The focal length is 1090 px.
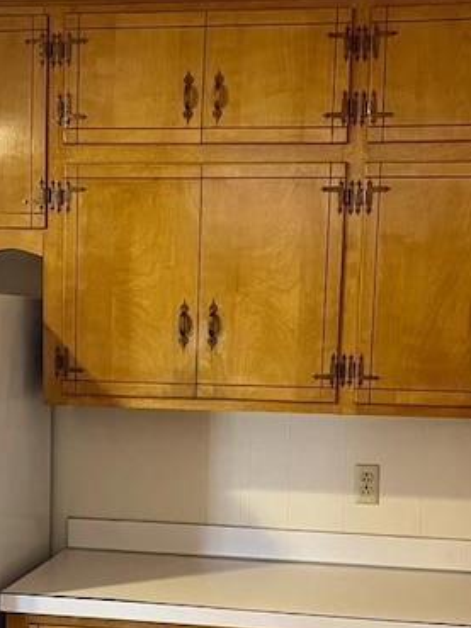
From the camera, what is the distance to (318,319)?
2811mm

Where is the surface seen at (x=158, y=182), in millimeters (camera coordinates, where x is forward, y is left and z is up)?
(2884, 199, 332)

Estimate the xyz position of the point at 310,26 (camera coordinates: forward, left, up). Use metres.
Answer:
(2.84, -0.18, 0.70)

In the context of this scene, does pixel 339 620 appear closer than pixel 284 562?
Yes

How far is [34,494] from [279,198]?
107cm

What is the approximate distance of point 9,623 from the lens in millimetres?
2635

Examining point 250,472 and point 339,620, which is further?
point 250,472

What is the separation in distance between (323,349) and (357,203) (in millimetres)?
373

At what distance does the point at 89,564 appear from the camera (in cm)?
299

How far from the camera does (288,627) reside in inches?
99.4

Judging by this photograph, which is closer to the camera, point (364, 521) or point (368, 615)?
point (368, 615)

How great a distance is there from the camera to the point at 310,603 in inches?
103

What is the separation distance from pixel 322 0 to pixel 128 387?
3.52ft

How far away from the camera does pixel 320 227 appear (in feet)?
9.27

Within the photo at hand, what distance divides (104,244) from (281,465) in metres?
0.81

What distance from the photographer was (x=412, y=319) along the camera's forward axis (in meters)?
2.78

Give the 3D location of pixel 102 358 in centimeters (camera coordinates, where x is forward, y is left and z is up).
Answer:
(288, 35, -12)

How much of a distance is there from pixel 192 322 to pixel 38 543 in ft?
2.67

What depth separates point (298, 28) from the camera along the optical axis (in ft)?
9.34

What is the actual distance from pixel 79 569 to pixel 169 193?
1.04m

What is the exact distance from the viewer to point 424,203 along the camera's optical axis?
9.16 ft
